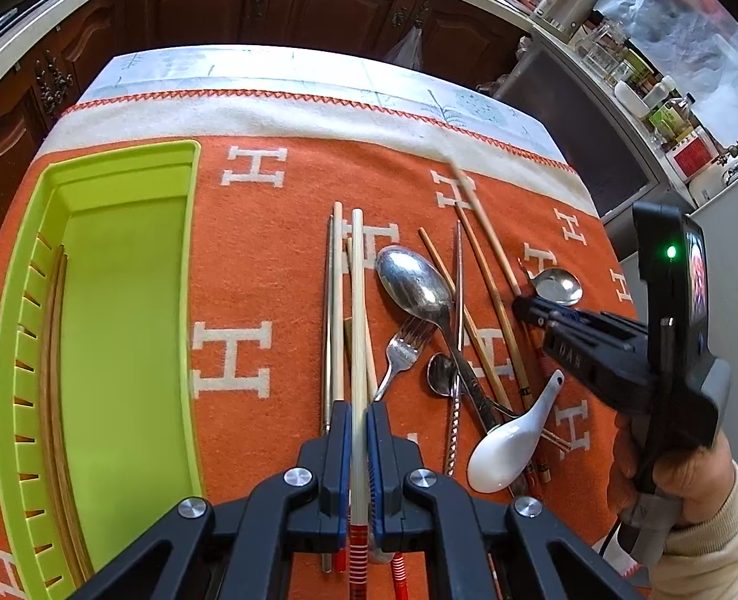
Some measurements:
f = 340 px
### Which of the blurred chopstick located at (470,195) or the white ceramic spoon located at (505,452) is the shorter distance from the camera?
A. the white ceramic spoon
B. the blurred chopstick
A

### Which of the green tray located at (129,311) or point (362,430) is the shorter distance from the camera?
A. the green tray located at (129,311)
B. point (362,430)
B

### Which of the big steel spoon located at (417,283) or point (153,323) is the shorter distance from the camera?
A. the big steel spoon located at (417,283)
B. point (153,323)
B

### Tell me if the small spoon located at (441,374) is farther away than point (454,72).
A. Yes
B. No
B

